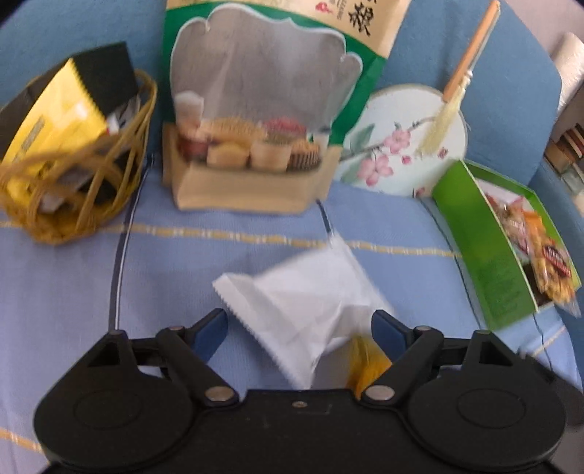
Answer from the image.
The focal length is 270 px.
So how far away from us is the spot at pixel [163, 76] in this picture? Maybe 0.155 meters.
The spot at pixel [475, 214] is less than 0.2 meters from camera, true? nope
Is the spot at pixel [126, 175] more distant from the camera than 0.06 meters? yep
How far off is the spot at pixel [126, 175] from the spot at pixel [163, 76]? That's roughly 0.084 meters.
